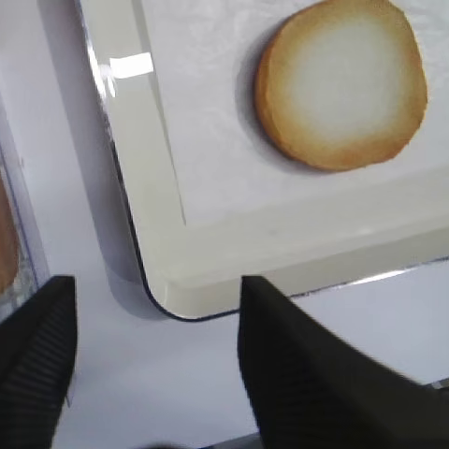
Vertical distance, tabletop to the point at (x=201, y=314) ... 0.9in.
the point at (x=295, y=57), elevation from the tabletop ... 0.8in.
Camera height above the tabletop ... 10.6in.
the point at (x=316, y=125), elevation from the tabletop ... 0.7in.
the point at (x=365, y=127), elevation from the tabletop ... 0.7in.
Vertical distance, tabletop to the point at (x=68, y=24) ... 0.0in.
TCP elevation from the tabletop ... 6.0in.
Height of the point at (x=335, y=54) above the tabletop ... 0.8in.
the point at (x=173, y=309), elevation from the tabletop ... 0.8in.
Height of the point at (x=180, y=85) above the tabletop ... 0.0in.
